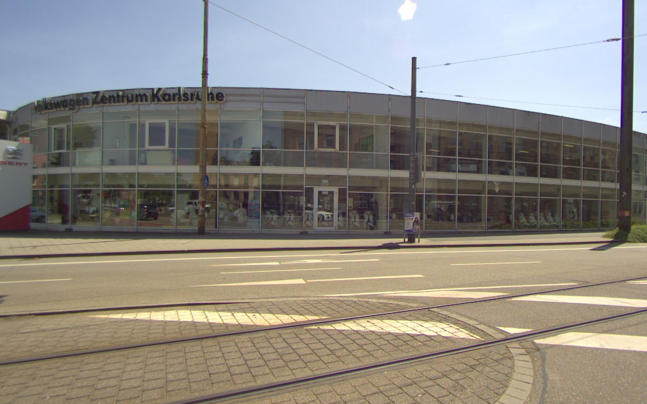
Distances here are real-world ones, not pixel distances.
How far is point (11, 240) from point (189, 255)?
8.22 meters

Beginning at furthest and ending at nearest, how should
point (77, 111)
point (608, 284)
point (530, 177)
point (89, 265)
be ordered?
1. point (530, 177)
2. point (77, 111)
3. point (89, 265)
4. point (608, 284)

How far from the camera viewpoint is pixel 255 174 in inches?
771

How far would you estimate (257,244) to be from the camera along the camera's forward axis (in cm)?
1407

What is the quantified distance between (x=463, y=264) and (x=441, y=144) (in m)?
20.4

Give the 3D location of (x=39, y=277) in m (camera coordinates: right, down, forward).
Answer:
(-5.98, 1.53, 8.06)

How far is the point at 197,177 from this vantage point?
58.4 feet

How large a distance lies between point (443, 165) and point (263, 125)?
10902mm

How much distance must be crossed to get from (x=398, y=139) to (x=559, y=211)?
11976 mm

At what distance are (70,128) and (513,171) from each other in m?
25.7

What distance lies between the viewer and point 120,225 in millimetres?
19759

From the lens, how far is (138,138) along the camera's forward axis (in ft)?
72.8

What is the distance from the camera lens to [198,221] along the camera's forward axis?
17823 mm

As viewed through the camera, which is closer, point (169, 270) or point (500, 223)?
point (169, 270)

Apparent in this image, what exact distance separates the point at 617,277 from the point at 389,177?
13.2 metres

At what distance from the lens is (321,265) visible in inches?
374

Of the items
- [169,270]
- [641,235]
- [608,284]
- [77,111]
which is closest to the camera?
[608,284]

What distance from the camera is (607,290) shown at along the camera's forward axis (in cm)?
628

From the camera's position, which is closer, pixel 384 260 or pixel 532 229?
pixel 384 260

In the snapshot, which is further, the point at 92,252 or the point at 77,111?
the point at 77,111

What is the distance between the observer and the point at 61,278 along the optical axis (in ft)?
26.0

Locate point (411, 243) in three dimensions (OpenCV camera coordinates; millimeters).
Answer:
(3622, 1657, 15011)

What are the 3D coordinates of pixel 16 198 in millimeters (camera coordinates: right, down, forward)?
(-16427, -175, 20563)
